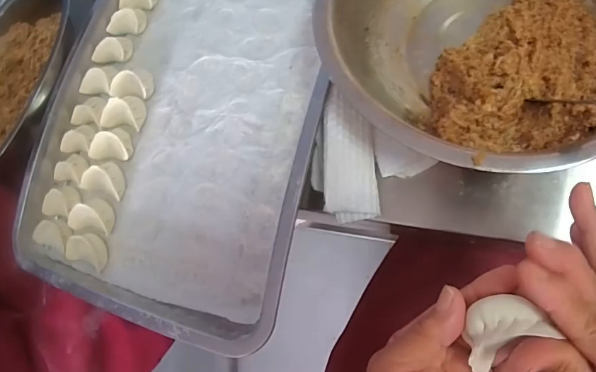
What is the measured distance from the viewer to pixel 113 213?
0.42m

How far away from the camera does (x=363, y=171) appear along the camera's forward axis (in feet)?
1.13

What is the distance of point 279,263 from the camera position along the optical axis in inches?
12.44

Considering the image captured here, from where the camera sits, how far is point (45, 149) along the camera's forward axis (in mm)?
464

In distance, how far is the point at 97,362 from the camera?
464 mm

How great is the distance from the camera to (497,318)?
0.19m

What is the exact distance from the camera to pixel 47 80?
0.45 meters

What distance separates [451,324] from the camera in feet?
0.69

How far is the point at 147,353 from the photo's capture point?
583 mm
